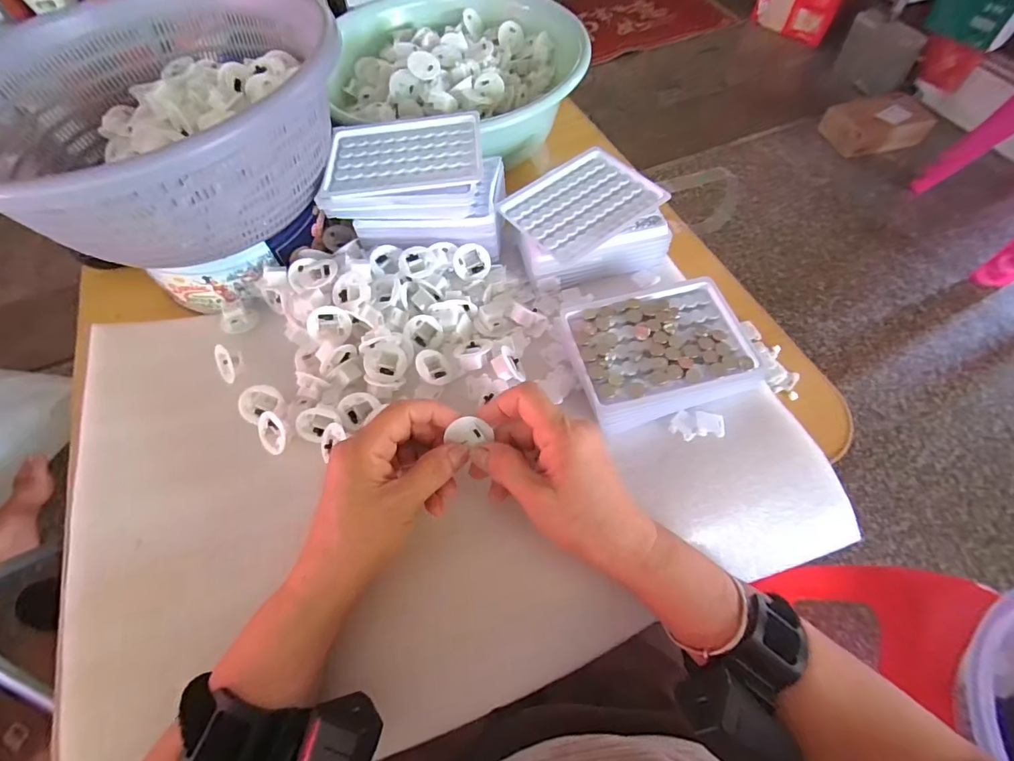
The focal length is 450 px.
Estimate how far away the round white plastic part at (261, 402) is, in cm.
35.9
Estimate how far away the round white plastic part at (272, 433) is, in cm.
34.8
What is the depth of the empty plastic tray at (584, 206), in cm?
41.2
